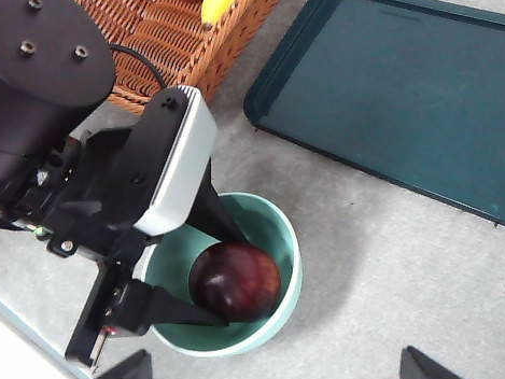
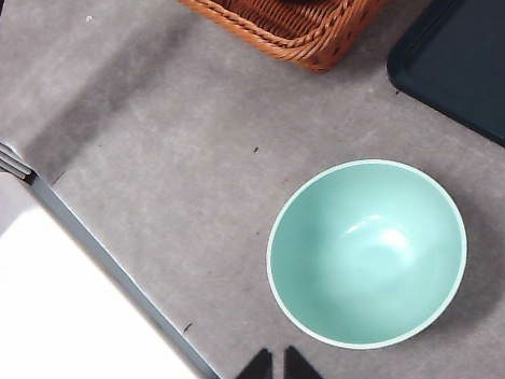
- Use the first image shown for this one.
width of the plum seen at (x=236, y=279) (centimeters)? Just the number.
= 6.2
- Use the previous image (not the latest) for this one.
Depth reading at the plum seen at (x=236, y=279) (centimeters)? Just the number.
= 31.3
